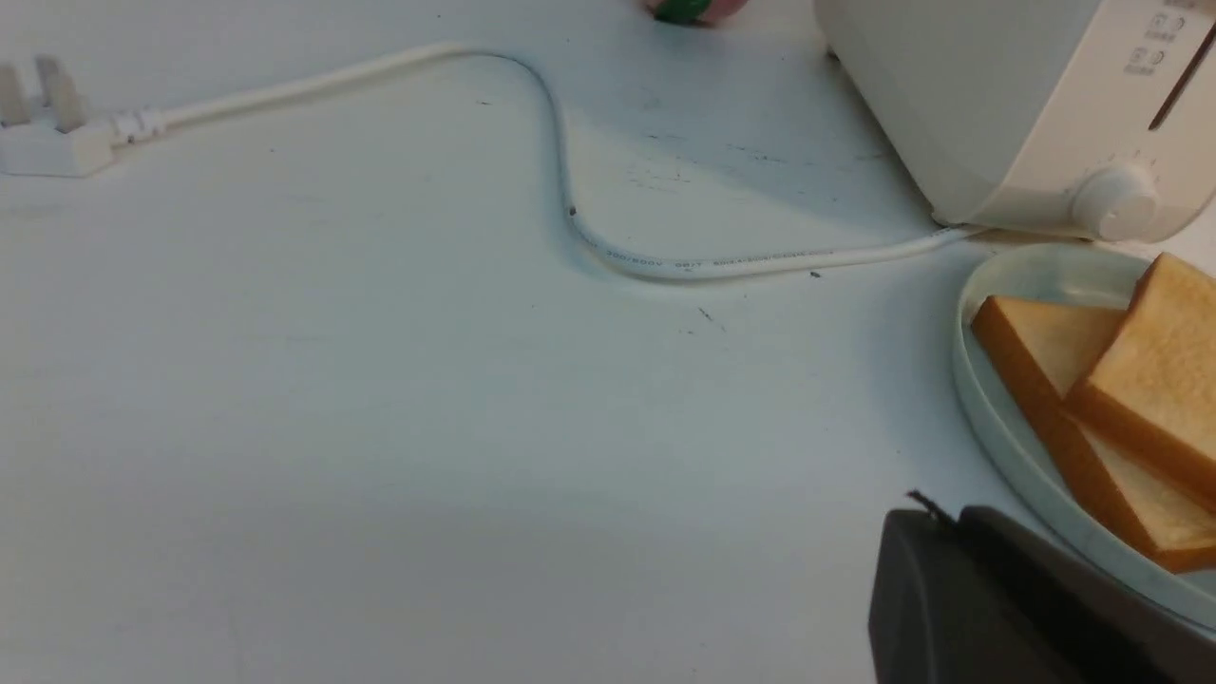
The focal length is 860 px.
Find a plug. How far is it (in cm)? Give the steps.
Location: (57, 143)
Endpoints: (57, 60), (57, 176)
Size in pixels = 176 - 60 = 116 px
Actual size ≈ 4.2 cm
Depth = focal length * actual size / size in pixels = 860 * 4.2 / 116 = 31.1 cm
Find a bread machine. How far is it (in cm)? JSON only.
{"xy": [1040, 98], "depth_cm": 33.5}
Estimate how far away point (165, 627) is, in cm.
19.8
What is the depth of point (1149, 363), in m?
0.302
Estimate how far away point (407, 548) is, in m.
0.227
